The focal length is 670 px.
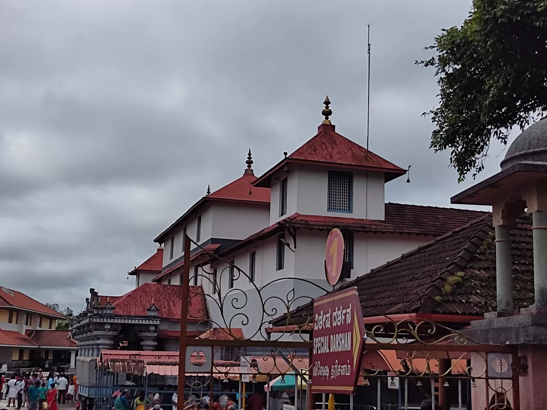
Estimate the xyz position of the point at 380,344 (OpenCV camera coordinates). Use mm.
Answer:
(779, 1017, 4902)

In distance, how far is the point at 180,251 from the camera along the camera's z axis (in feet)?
127

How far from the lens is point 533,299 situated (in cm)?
779

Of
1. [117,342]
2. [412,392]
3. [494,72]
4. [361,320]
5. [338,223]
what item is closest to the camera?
[361,320]

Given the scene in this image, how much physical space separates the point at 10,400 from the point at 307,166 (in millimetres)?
20487

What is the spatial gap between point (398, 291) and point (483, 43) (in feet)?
21.4

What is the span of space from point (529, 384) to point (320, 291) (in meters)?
18.4

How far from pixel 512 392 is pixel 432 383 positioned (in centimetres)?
74

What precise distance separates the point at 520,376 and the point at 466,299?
391 cm

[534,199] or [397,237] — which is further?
[397,237]

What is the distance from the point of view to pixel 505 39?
44.4 ft

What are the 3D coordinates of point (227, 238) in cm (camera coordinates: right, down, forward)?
(-212, 155, 3117)

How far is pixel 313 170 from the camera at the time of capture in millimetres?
23953

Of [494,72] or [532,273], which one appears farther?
[494,72]

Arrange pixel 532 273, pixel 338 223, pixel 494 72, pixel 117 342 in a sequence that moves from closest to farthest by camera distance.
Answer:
1. pixel 532 273
2. pixel 494 72
3. pixel 338 223
4. pixel 117 342

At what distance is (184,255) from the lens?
5383 mm

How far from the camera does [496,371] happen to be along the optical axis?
485 centimetres

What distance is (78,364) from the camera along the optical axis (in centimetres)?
2928

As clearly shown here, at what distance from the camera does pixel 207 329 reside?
99.1 feet

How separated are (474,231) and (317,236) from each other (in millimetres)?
12287

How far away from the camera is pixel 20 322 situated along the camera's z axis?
203ft

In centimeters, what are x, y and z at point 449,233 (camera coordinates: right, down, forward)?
(321, 52, 1231)

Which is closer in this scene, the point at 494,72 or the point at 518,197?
the point at 518,197
